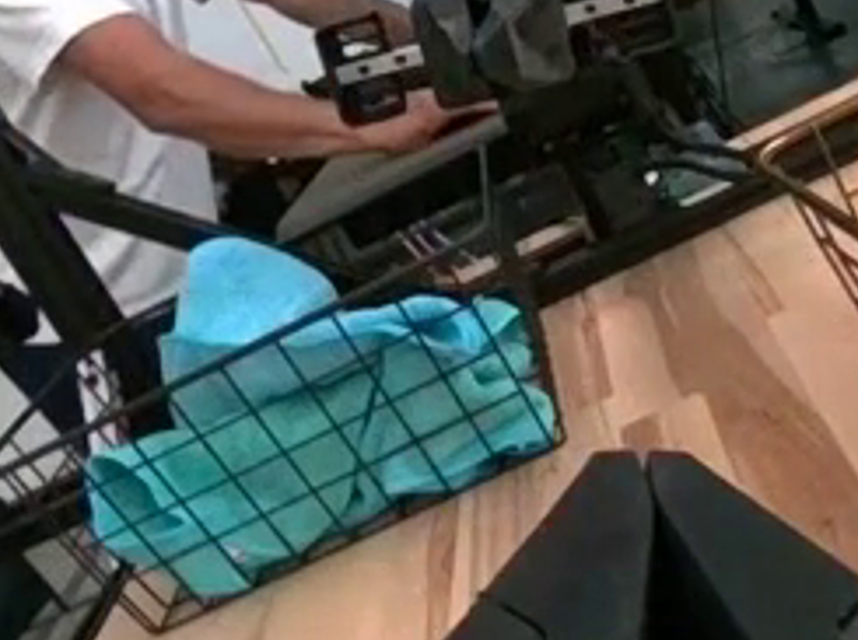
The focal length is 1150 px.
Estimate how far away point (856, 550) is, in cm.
39.2
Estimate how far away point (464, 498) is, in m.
0.573
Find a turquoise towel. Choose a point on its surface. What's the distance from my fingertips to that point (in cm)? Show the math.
Where the fingertips would meet: at (662, 498), depth ≈ 10.9 cm
Turquoise towel: at (358, 414), depth ≈ 56.1 cm
Forward = object depth - fingertip depth = 56.1 - 10.9 = 45.2 cm
Right of the fingertips ≈ -10.5 cm
Down from the fingertips ≈ 3.6 cm
Straight-line distance = √(forward² + right² + down²) = √(45.2² + (-10.5)² + 3.6²) = 46.5 cm
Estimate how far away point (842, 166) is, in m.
0.751
